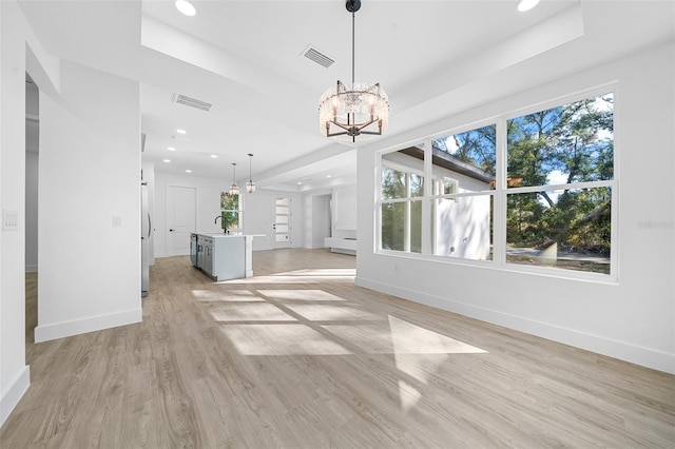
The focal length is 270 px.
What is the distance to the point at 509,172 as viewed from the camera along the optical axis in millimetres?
3123

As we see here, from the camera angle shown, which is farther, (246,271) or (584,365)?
(246,271)

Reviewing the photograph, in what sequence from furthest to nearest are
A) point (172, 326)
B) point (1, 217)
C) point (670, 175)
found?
point (172, 326) → point (670, 175) → point (1, 217)

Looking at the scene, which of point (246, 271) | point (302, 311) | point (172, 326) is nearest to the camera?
point (172, 326)

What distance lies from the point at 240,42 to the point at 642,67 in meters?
3.41

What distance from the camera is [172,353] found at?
232 cm

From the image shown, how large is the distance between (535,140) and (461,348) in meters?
2.32

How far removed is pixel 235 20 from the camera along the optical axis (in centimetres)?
225

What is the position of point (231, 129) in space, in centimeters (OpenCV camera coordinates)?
(-190, -171, 489)

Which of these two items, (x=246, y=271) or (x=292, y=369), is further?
(x=246, y=271)

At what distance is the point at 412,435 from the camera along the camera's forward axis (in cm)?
142

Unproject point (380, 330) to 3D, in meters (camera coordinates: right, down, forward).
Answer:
(0.45, 1.11, 2.85)

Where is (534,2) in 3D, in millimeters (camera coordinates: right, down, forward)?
(1487, -1679, 2059)

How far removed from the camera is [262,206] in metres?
10.9

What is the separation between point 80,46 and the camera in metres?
2.22

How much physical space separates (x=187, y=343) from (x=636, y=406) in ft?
10.9

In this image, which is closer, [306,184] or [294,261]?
[294,261]

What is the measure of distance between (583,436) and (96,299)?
4.04 metres

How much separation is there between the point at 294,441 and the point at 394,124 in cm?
366

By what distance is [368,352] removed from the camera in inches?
92.9

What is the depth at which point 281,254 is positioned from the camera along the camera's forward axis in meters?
9.59

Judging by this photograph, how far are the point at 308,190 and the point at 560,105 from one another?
938 centimetres

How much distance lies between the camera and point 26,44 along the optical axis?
1.94 m
